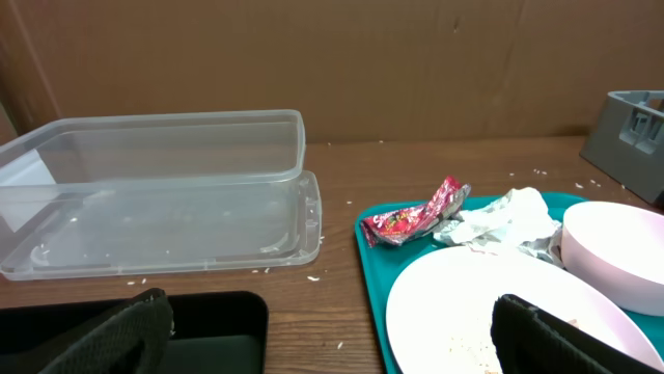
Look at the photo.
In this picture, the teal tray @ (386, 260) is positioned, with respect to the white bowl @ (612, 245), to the left.
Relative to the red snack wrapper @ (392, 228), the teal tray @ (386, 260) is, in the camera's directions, 1.0 cm left, 3.1 cm down and 1.9 cm back.
